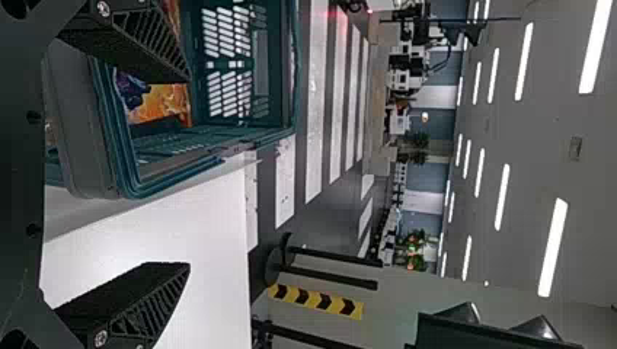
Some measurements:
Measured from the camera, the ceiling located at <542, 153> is 4.22 m away.
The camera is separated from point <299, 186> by 3.15 m.
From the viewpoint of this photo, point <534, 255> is 4.06 m away.
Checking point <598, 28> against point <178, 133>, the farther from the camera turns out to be point <598, 28>.
